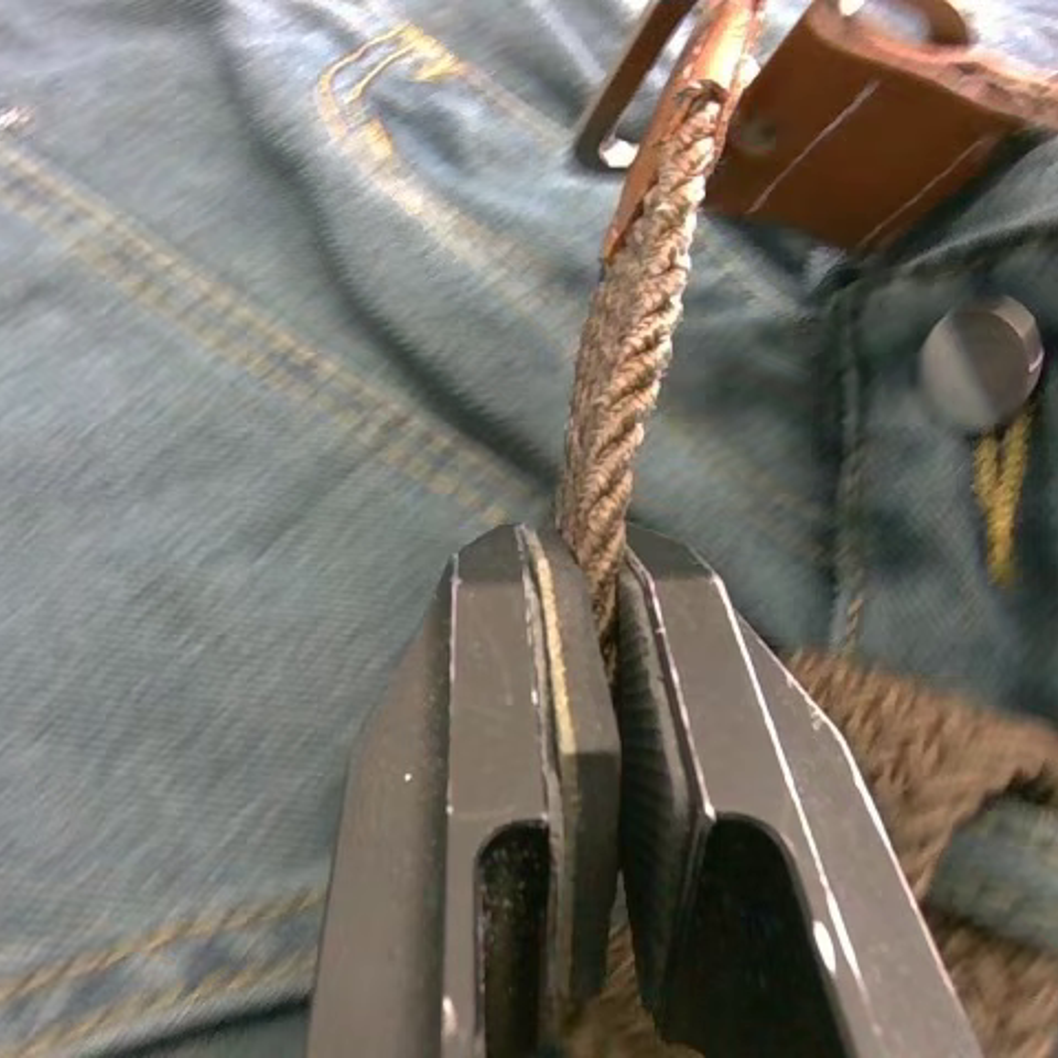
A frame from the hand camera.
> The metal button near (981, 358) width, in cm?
1.7 cm
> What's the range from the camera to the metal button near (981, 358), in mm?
117 mm
